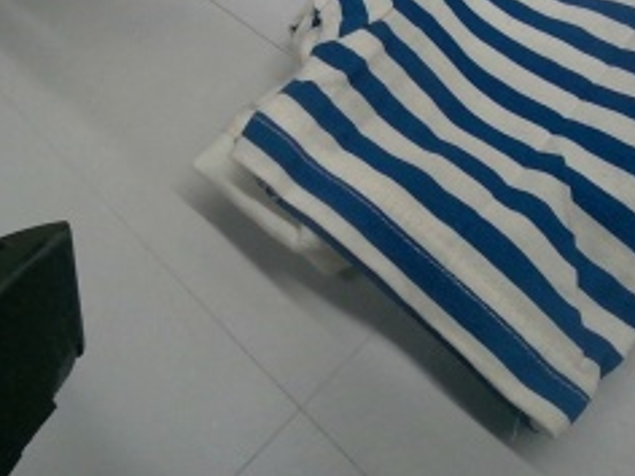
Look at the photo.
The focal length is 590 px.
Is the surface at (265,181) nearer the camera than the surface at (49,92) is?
yep
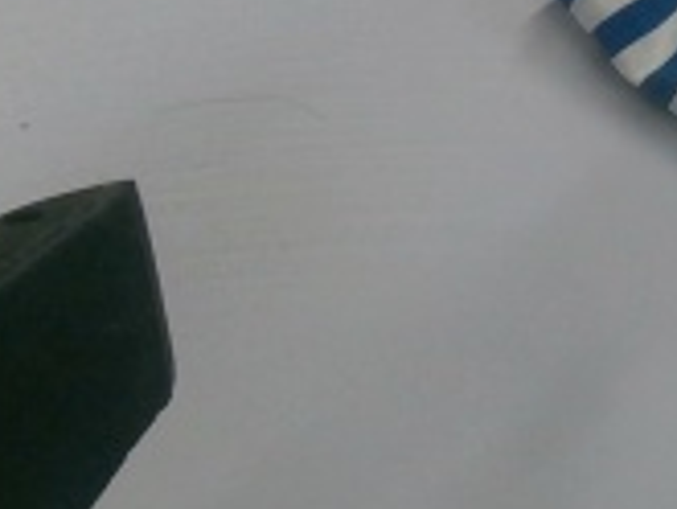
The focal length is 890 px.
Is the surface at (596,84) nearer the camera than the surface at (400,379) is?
nope
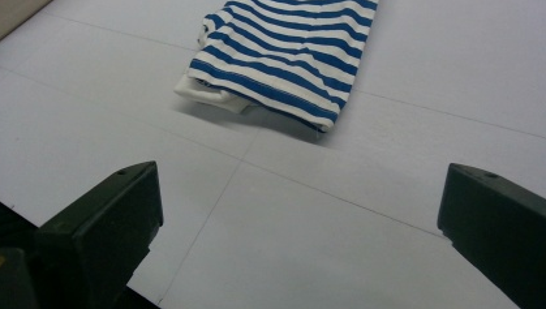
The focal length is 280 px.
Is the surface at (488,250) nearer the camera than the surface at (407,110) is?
yep
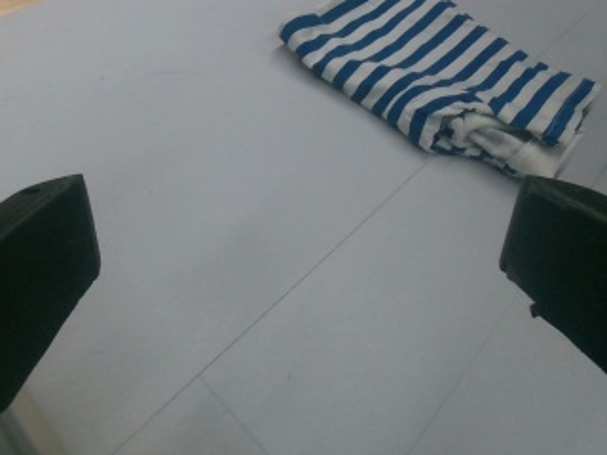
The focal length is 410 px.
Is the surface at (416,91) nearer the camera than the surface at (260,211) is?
nope
